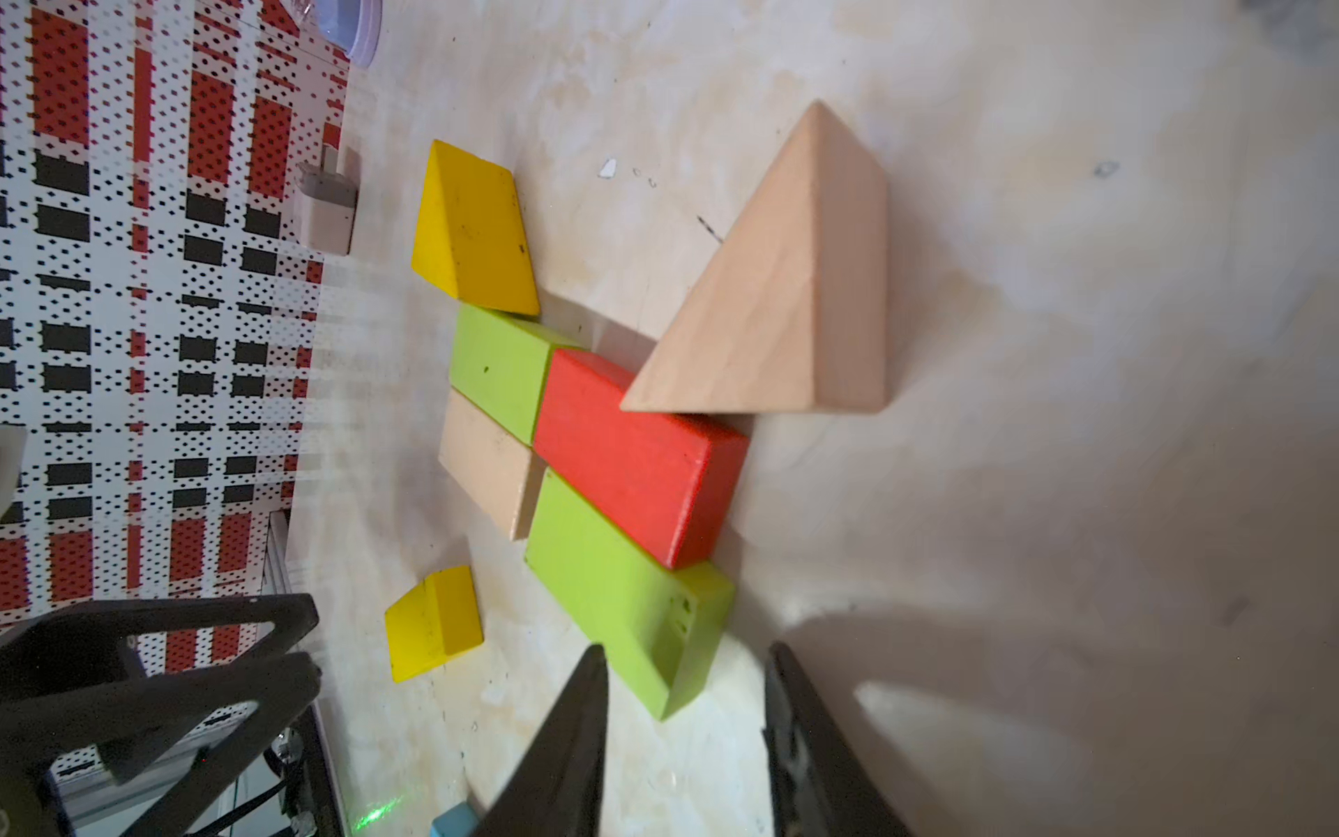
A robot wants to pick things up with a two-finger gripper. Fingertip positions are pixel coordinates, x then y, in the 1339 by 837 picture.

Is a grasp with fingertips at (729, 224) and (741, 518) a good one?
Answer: No

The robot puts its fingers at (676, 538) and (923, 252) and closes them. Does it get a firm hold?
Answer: No

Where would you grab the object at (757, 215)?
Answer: [[770, 495], [880, 88]]

